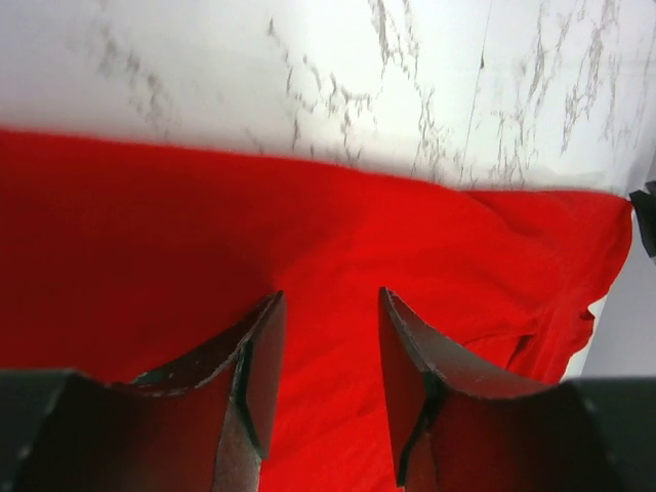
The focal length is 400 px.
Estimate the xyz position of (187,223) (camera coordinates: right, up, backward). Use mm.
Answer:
(-43, 7, -119)

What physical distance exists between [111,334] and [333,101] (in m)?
0.108

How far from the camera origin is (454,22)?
183 millimetres

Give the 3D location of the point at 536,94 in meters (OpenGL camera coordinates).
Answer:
(0.133, 0.100, -0.261)

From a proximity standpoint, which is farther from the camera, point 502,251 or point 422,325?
point 502,251

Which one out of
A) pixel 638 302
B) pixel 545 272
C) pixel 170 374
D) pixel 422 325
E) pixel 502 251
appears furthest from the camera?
pixel 638 302

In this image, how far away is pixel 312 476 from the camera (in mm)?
209

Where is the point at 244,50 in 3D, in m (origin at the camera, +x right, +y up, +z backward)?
(-0.027, 0.060, -0.121)

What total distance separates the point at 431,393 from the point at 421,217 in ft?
0.449

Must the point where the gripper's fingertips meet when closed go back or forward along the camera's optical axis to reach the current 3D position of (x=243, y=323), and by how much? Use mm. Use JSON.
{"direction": "back", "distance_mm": 40}

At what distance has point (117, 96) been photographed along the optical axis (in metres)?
0.102

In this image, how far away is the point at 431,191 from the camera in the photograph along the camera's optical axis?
19.7 cm

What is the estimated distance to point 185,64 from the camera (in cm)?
11.1

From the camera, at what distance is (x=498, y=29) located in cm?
20.9

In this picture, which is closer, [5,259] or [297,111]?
[5,259]

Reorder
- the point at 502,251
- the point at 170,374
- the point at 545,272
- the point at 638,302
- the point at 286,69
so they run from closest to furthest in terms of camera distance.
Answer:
the point at 170,374 → the point at 286,69 → the point at 502,251 → the point at 545,272 → the point at 638,302

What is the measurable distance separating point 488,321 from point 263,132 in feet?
0.761

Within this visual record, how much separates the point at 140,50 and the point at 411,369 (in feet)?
0.340

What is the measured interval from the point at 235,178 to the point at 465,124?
0.470 feet

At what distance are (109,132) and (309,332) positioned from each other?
0.107 m

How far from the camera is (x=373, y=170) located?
176 mm

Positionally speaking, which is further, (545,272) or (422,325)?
(545,272)

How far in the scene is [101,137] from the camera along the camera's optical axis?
4.04 inches

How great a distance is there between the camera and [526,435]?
0.140 feet

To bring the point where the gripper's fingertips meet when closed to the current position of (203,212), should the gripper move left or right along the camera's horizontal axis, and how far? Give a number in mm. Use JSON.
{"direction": "left", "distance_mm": 38}

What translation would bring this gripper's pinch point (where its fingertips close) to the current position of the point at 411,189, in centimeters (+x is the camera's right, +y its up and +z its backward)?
(3.8, 4.6, -3.7)

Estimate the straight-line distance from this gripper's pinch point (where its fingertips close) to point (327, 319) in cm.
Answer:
3.1
